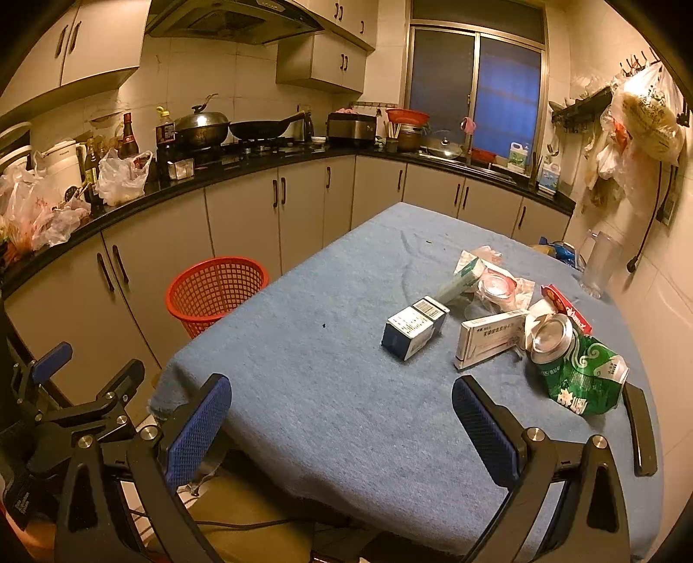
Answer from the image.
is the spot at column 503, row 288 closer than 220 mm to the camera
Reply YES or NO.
NO.
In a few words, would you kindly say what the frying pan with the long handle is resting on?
On the stove
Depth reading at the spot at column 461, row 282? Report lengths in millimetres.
312 mm.
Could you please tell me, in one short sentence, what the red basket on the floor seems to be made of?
It seems to be made of plastic.
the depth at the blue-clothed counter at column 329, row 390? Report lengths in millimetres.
233 mm.
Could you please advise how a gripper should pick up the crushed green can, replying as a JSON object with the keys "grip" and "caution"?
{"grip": "Close gently around the body of the can", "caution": "Avoid squeezing hard, as the thin, crumpled sides may have sharp edges or let out leftover liquid"}
